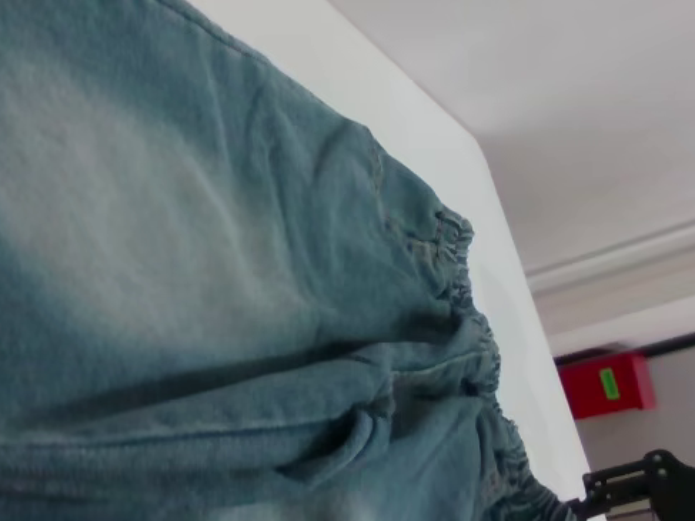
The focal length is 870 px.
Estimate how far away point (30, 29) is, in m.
0.275
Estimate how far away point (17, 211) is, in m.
0.243
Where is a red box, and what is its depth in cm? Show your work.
Pixel: (610, 383)
Edges: (601, 357), (611, 412)
Span in the image = sqrt((611 - 601)^2 + (412 - 357)^2) = 56 px
True span ≈ 15.1 cm
Distance = focal length * true span / span in the image = 870 * 15.1 / 56 = 234.6 cm
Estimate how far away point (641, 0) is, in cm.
68.2
